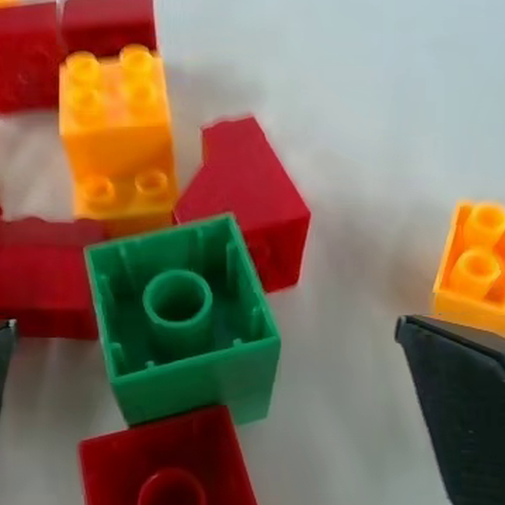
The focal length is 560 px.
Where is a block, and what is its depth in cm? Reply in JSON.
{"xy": [189, 334], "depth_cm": 10.9}
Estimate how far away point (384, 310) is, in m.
0.150
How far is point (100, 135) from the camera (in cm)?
15.1
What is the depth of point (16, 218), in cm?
16.7
